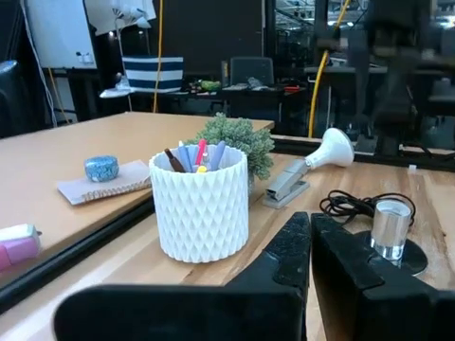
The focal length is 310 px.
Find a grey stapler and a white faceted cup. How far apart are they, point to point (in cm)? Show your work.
Grey stapler: at (289, 186), depth ≈ 54.1 cm
White faceted cup: at (200, 199), depth ≈ 33.8 cm
Difference in the image plane ≈ 11.0 cm
Depth difference = 54.1 - 33.8 = 20.3 cm
Total distance = √(difference in the image plane² + depth difference²) = √(11.0² + 20.3²) = 23.1 cm
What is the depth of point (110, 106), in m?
2.769
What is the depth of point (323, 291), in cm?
8.1
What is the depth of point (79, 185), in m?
0.597
